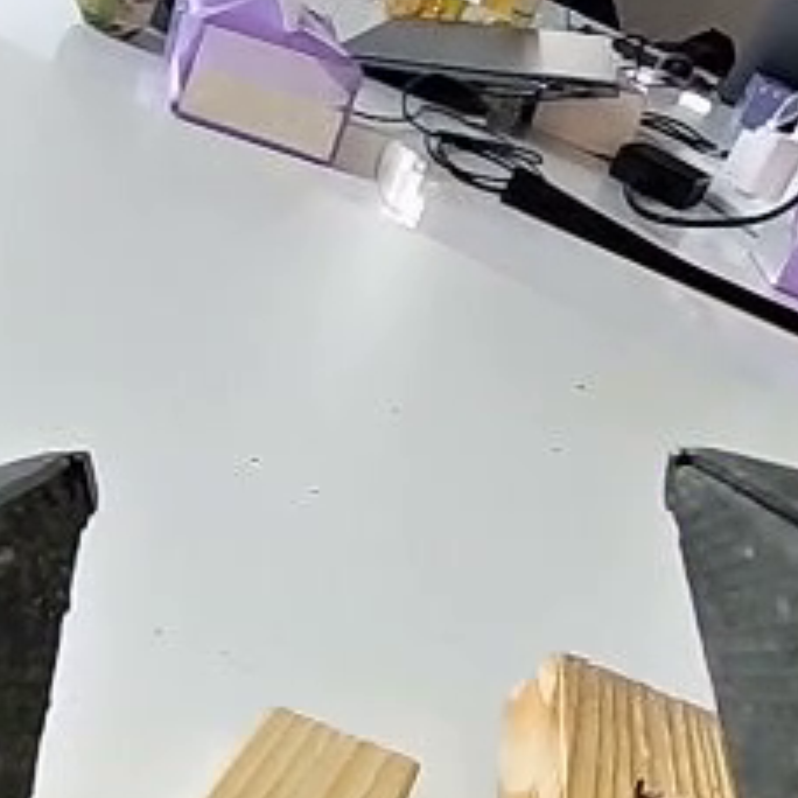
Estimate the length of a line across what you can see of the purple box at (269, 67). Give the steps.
Physical size ≈ 10.6 cm
Endpoints: (173, 35), (356, 96)
Size in pixels = √((356 − 173)² + (96 − 35)²) = 193 px
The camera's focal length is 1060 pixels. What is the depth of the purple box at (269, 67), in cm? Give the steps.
Depth = focal length × physical size / size in pixels = 1060 × 10.6 / 193 = 58.2 cm
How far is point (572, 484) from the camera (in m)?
0.402
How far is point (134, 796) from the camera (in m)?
0.213
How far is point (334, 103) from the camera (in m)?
0.606
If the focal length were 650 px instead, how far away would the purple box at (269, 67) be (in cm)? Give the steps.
Depth = focal length × physical size / size in pixels = 650 × 10.6 / 193 = 35.7 cm
